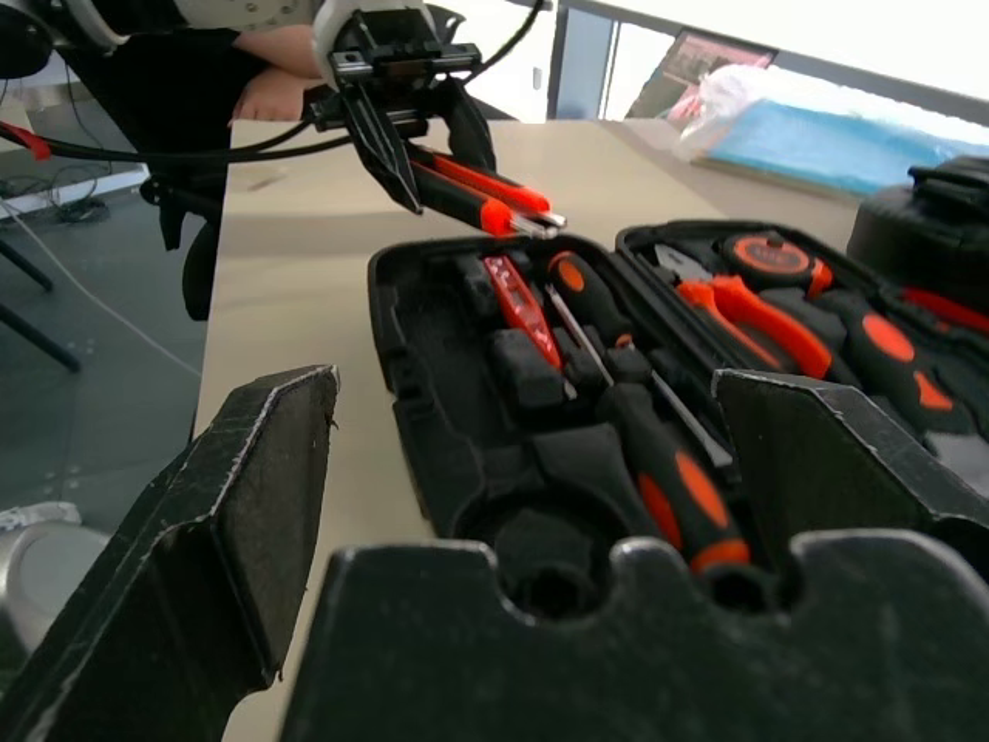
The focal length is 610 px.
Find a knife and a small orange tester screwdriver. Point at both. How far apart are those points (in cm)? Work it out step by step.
Knife: at (482, 192), depth: about 32.5 cm
Small orange tester screwdriver: at (510, 306), depth: about 29.7 cm
Offset across the image: about 6.5 cm
Depth offset = 32.5 - 29.7 = 2.8 cm
Distance = sqrt(offset across the image^2 + depth offset^2) = sqrt(6.5^2 + 2.8^2) = 7.1 cm
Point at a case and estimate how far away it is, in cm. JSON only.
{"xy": [465, 402], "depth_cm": 26.2}
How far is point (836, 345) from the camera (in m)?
0.295
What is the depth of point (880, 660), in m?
0.041
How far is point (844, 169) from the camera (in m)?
0.552
